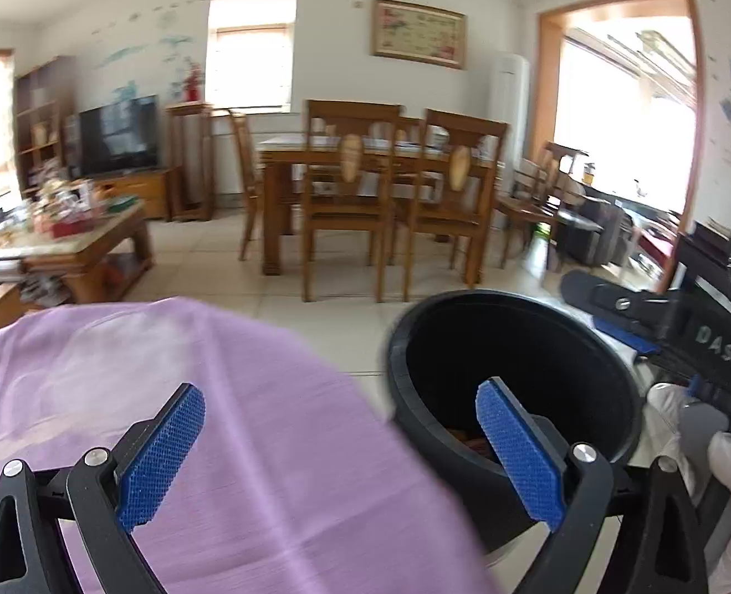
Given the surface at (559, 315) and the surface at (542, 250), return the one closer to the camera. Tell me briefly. The surface at (559, 315), I think.
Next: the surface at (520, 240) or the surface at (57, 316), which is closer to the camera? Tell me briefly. It looks like the surface at (57, 316) is nearer.
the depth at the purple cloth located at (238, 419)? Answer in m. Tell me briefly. About 0.24 m from the camera.
